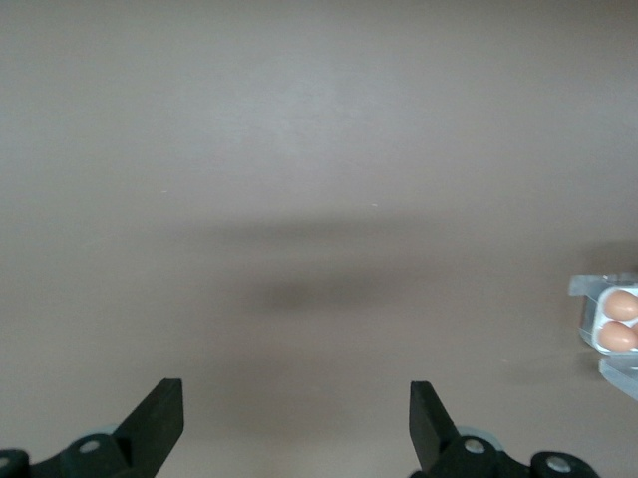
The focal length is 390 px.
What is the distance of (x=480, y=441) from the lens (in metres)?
0.105

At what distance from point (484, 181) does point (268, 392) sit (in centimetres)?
42.9

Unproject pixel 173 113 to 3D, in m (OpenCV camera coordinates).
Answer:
(-0.186, -0.164, 0.482)

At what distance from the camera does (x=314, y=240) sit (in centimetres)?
52.4

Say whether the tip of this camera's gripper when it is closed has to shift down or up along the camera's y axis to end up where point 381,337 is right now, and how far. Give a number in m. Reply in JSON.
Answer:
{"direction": "down", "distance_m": 0.073}

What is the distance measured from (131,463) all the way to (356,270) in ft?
1.433

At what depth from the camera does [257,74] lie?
47.8cm

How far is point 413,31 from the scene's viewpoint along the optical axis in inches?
18.69

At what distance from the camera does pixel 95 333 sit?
53.8 cm

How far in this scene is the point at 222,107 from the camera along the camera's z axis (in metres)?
0.483

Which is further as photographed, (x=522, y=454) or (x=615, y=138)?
(x=522, y=454)

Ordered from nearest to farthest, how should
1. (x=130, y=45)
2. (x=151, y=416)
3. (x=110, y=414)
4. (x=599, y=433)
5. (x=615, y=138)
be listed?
(x=151, y=416) < (x=130, y=45) < (x=615, y=138) < (x=110, y=414) < (x=599, y=433)

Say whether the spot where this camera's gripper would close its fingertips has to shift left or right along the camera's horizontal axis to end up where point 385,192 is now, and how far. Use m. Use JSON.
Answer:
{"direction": "right", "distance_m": 0.094}

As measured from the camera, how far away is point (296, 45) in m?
0.472

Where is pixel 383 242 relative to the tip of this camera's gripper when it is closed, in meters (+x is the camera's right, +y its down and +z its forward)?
(0.094, -0.063, 0.365)

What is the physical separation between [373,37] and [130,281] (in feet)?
1.476

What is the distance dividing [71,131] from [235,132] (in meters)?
0.206

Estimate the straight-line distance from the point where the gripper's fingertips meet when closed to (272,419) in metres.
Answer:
0.466

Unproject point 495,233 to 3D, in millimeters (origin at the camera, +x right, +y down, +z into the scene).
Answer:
(241, -14, 533)

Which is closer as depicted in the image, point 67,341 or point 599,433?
point 67,341

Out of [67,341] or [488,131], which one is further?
[67,341]

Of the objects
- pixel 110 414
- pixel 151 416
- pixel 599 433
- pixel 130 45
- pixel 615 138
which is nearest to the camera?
pixel 151 416

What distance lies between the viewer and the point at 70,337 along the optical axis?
1.764 ft

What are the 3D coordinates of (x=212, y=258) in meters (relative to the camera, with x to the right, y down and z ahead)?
(-0.148, 0.020, 0.523)

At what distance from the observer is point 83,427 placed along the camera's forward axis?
0.567 metres

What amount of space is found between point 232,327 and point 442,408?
456mm

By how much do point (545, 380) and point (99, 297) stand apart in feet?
2.180
